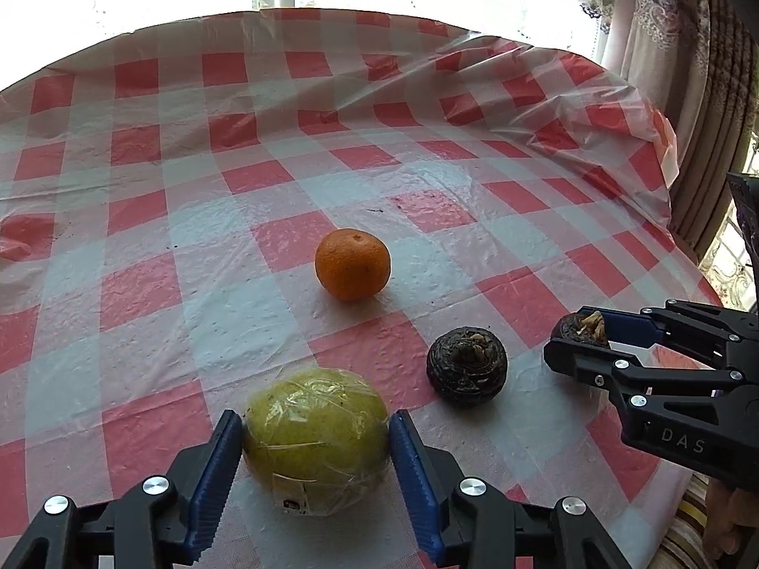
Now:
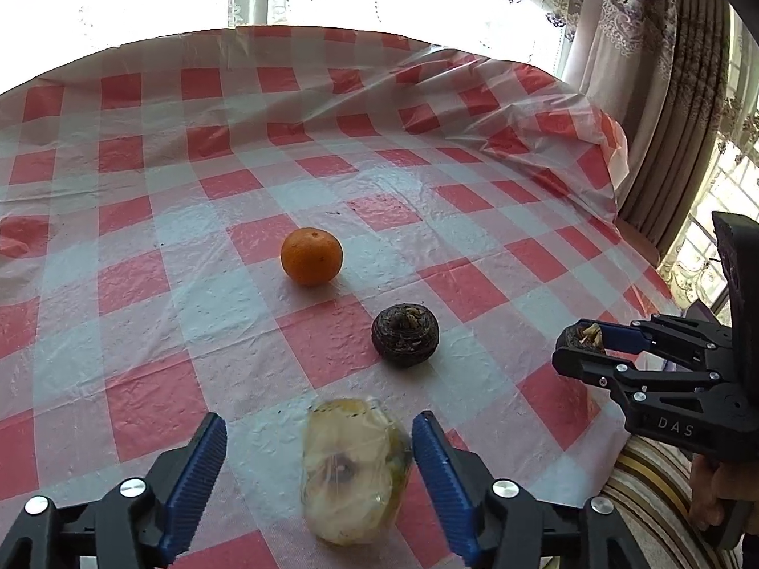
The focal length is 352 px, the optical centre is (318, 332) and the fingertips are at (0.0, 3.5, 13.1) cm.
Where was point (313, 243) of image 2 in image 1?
[356, 249]
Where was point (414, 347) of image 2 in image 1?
[480, 386]
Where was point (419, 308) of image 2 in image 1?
[485, 334]
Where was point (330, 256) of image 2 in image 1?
[376, 264]
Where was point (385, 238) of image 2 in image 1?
[437, 242]
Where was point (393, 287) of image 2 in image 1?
[449, 303]
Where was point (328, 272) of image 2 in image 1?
[374, 284]
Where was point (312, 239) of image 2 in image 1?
[354, 243]
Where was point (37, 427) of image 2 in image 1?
[29, 461]
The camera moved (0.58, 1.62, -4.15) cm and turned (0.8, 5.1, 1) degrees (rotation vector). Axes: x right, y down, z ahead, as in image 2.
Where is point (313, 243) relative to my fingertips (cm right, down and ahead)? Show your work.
Match in image 1: (356, 249)
Lens distortion: small
Corrected for the turn = (356, 249) rotated by (-0.8, -5.1, -1) degrees = (323, 254)
Parallax in y = 254 - 243 = 11 px
Pixels from centre = 254 - 332 = -78 px
Depth = (focal length · move down - pixels from centre · move ahead) / parallax = (352 · 1.62 - (-78) · (-4.15)) / 11 = (570.24 - 323.7) / 11 = 246.54 / 11 = 22.4 cm
Right of the camera = (x - centre x) · depth / focal length = (313 - 318) · 22.4 / 352 = -0.3 cm
Down from the camera = (y - centre y) · depth / focal length = (243 - 332) · 22.4 / 352 = -5.7 cm
Offset = (right, down, depth) - fingertips = (-0.3, -5.7, 22.4) - (0.0, 3.5, 13.1) = (-0.3, -9.2, 9.3) cm
If I closed now, would that point be between the fingertips? no
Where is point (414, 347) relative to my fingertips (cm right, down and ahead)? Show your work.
Match in image 1: (480, 386)
Lens distortion: small
Corrected for the turn = (480, 386) rotated by (-0.8, -5.1, -1) degrees = (445, 387)
Parallax in y = 387 - 347 = 40 px
Pixels from centre = 387 - 332 = 55 px
Depth = (focal length · move down - pixels from centre · move ahead) / parallax = (352 · 1.62 - 55 · (-4.15)) / 40 = (570.24 - (-228.25)) / 40 = 798.49 / 40 = 20.0 cm
Right of the camera ≈ 5.6 cm
Down from the camera ≈ 0.9 cm
Offset = (right, down, depth) - fingertips = (5.6, 0.9, 20.0) - (0.0, 3.5, 13.1) = (5.6, -2.6, 6.9) cm
If I closed now, would that point be between the fingertips? no
